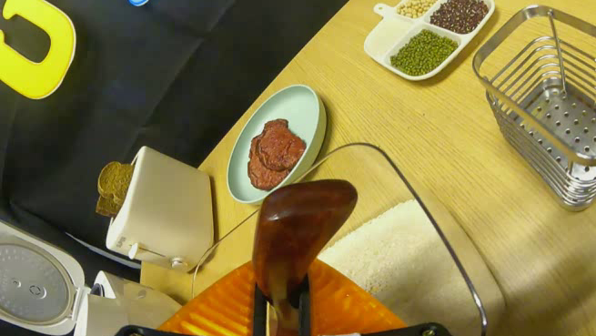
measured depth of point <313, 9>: 0.565 m
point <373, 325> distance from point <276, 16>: 0.652 m
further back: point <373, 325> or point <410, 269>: point <410, 269>
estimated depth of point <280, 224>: 0.084 m
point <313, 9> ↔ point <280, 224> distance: 0.638 m
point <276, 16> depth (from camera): 0.564 m
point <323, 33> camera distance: 0.535 m
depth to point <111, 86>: 0.586 m
